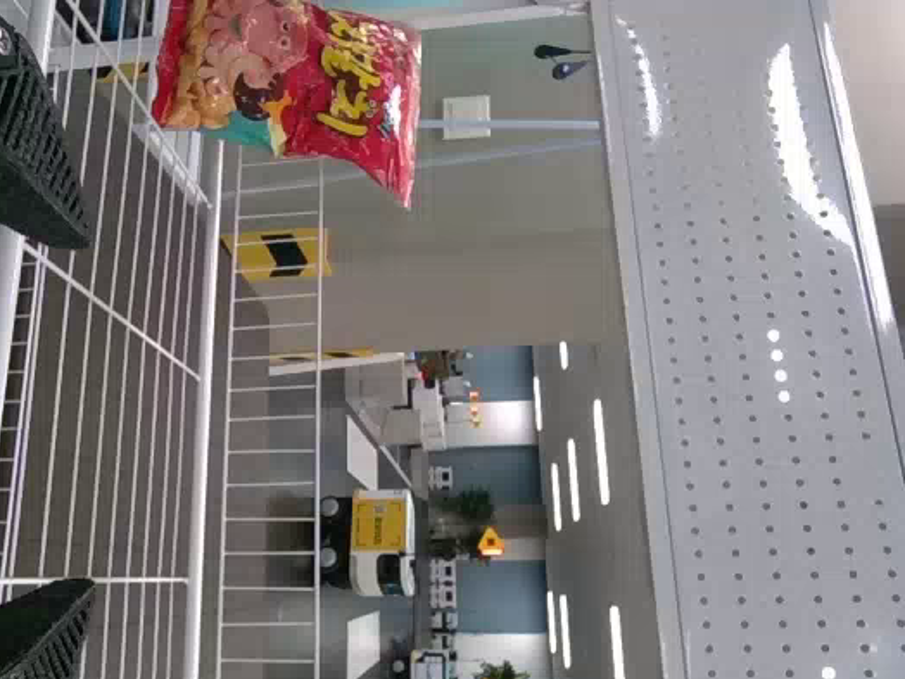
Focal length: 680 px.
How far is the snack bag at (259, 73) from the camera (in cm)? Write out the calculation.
Real size ≈ 21.5 cm
Opposite edges: (161, 45), (417, 120)
Apparent size = √((417 − 161)² + (120 − 45)²) = 267 px
Depth = focal length × real size ÷ apparent size = 680 × 21.5 ÷ 267 = 54.8 cm
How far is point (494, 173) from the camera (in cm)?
169.4
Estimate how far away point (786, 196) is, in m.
0.535
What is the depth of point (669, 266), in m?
0.534
